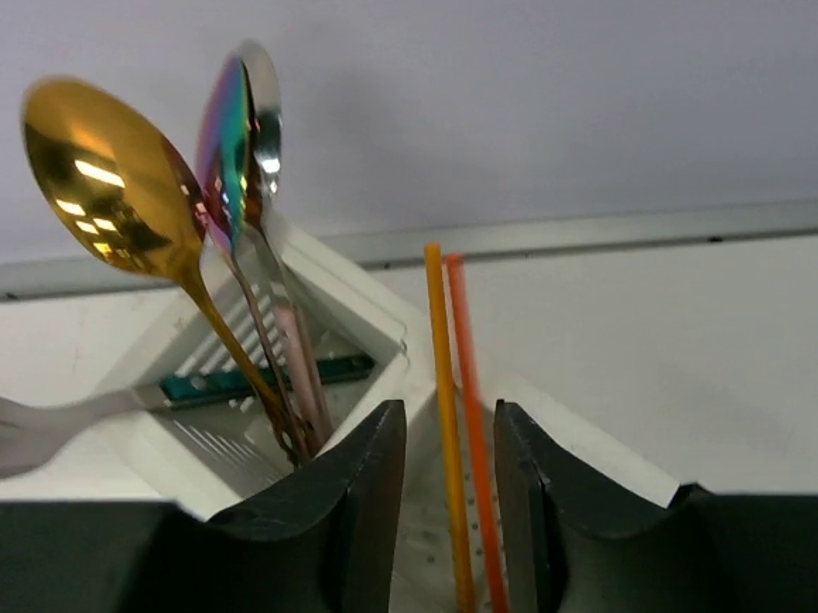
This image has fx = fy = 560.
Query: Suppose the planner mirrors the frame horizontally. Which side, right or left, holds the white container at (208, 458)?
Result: Right.
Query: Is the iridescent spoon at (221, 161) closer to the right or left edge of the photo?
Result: Left.
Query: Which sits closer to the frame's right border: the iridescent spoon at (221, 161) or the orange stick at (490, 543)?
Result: The orange stick.
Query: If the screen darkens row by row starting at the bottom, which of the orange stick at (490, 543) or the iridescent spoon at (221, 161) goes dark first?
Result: The orange stick.
